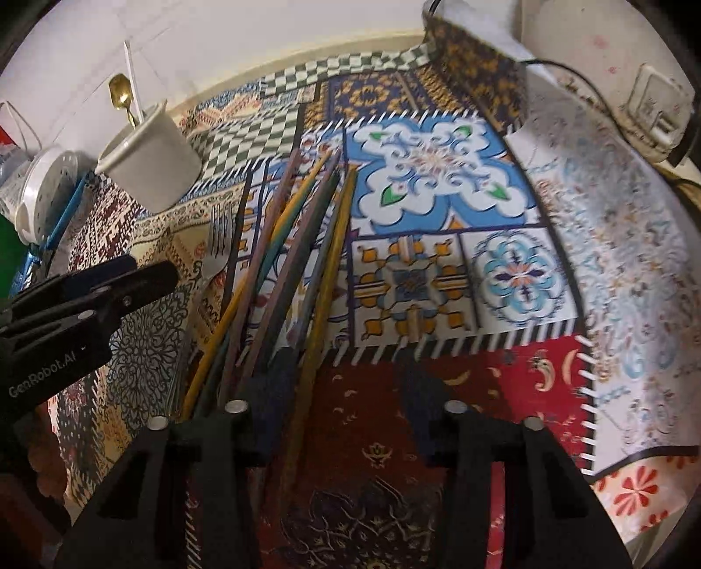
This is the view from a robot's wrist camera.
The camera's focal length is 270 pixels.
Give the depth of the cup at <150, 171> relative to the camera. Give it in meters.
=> 0.186
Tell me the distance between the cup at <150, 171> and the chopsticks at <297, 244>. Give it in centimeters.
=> 17.1
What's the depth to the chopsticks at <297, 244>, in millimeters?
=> 170
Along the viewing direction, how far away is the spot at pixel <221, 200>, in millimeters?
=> 211
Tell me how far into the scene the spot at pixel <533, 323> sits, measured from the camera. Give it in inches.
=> 4.7
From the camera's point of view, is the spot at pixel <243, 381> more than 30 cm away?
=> no
